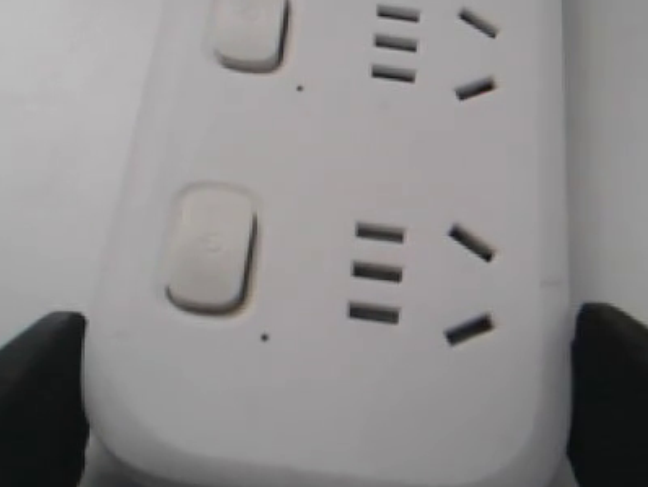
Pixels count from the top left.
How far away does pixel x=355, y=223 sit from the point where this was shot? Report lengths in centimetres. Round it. 12cm.
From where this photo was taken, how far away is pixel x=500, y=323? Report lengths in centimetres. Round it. 12cm.
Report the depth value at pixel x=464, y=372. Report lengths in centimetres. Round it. 11cm.
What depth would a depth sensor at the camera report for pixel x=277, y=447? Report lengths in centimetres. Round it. 11cm.
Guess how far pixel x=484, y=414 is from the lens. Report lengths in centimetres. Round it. 11cm.
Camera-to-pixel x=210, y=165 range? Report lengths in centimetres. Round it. 12cm.
